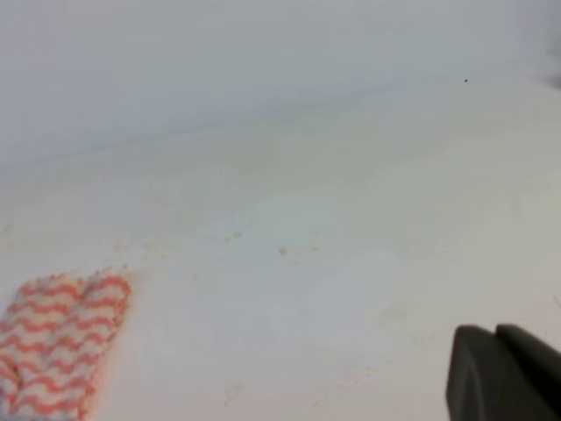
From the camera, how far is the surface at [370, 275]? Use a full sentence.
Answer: Looking through the camera, the surface at [370, 275] is about 35.5 centimetres away.
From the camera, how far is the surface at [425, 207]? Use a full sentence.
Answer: Looking through the camera, the surface at [425, 207] is about 40.8 centimetres away.
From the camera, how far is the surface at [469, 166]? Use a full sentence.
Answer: Looking through the camera, the surface at [469, 166] is about 44.5 centimetres away.
